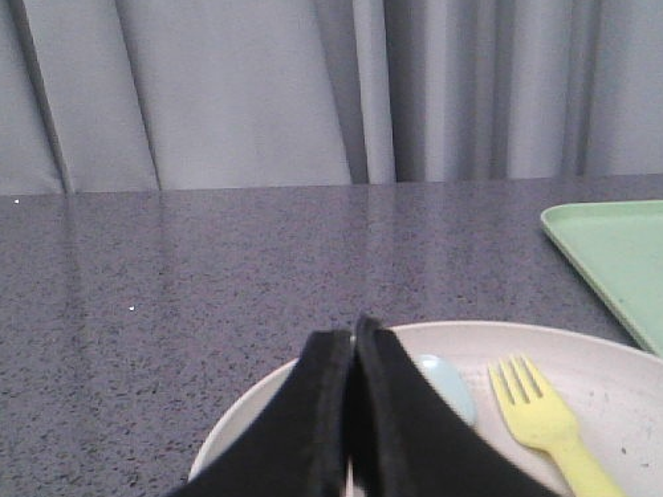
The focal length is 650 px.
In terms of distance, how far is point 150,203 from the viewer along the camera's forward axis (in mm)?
619

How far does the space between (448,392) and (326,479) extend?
209 millimetres

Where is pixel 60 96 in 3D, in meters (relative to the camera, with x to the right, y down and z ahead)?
(-0.256, -0.144, 0.621)

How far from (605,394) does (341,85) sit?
436 millimetres

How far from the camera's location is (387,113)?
63.2cm

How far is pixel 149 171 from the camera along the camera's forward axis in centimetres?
65.2

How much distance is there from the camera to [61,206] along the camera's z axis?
2.046 feet

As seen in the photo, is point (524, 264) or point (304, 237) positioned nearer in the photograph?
point (524, 264)

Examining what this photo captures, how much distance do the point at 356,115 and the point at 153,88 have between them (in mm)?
198

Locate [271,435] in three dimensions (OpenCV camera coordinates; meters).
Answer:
(-0.007, 0.023, 0.082)

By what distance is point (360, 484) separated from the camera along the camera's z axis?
105 mm

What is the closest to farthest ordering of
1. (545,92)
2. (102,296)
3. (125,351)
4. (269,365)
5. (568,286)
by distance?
(269,365) < (125,351) < (568,286) < (102,296) < (545,92)

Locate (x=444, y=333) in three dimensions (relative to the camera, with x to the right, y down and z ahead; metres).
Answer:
(0.053, 0.039, 0.302)

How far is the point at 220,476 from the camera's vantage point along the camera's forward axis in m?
0.072

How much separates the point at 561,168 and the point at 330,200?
24.5 cm

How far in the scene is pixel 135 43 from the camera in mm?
613

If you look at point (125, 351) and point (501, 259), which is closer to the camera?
point (125, 351)

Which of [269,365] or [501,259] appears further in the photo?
[501,259]

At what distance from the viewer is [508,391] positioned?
0.922 ft

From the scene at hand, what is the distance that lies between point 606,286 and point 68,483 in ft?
0.994

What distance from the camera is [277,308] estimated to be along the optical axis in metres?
0.389

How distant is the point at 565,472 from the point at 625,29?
0.507m

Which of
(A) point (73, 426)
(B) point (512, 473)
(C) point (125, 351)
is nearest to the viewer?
(B) point (512, 473)
